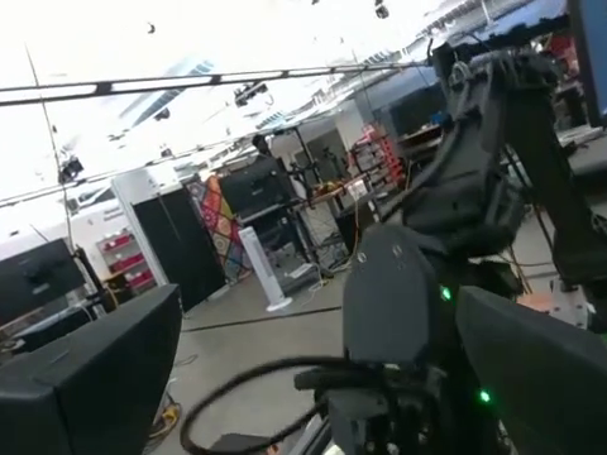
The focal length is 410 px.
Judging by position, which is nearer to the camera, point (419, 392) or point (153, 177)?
point (419, 392)

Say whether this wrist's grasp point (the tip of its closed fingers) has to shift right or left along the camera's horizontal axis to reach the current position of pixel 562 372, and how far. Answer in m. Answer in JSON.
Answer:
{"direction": "right", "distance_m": 0.041}

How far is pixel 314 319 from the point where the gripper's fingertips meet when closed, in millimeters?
3515

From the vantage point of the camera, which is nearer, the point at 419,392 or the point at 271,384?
the point at 419,392

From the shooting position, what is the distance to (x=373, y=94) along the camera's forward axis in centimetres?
507.0

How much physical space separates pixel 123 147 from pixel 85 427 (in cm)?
525.8

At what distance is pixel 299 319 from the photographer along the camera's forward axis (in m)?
3.674

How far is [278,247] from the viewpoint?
14.538 feet

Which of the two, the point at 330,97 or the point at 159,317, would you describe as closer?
the point at 159,317

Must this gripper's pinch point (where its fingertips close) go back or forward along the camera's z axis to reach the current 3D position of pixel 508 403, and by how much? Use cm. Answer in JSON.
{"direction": "back", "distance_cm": 2.2}

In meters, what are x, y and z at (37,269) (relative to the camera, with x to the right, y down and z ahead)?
(-1.980, 0.315, 2.929)

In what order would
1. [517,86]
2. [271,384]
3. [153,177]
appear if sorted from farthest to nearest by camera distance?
[153,177], [271,384], [517,86]

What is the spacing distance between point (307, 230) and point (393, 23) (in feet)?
8.813

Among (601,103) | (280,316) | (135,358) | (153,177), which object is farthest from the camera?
(153,177)

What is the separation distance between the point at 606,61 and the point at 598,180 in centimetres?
22.6

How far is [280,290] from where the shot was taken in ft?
13.717

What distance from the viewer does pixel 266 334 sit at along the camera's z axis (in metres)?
3.647

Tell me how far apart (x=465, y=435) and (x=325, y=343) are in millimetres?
2840

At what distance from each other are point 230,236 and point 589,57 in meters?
4.672

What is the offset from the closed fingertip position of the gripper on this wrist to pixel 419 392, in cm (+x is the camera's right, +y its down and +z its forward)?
(6.5, 8.0, 13.9)

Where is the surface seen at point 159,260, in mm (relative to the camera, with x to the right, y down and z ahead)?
(-1762, 411, 4930)

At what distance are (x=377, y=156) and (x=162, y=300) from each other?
5.000 metres

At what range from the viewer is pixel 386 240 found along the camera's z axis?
0.231 metres

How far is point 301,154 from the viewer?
5.035 metres

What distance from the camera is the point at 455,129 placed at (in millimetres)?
354

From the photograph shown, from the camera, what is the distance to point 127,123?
187.36 inches

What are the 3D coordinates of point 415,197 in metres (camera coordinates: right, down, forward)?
(0.084, -0.022, 0.314)
